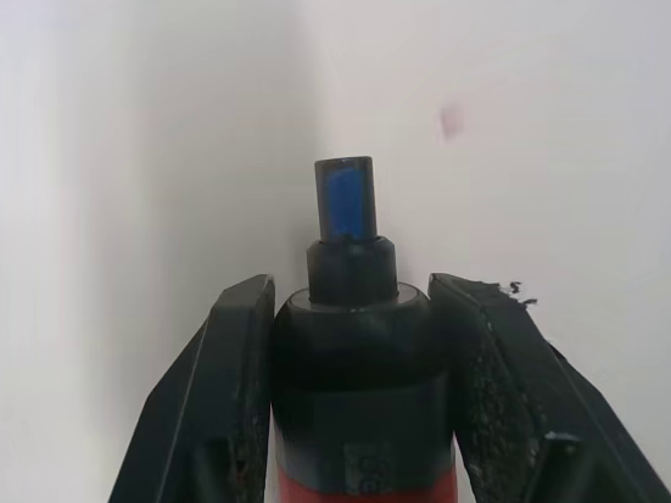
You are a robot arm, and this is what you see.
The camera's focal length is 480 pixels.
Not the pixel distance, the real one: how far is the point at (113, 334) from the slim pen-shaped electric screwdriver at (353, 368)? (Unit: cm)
Around 9.4 centimeters.

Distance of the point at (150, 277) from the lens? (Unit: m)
Around 0.141 meters.

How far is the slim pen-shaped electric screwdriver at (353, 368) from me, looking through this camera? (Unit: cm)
Around 7.7 centimeters.

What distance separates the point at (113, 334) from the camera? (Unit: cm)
Around 14.1 centimeters.

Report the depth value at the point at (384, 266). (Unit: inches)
Around 3.3 inches.

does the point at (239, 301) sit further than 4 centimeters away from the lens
Yes.

